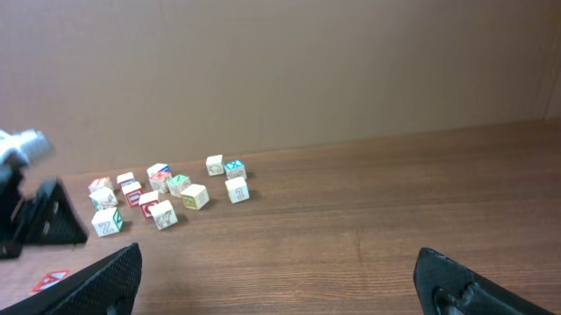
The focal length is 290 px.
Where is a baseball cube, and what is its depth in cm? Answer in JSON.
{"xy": [194, 195], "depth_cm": 45.9}
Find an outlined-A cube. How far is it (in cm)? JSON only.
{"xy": [133, 192], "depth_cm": 50.0}
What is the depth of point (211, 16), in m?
0.532
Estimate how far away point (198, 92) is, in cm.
59.7
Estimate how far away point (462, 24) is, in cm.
52.7
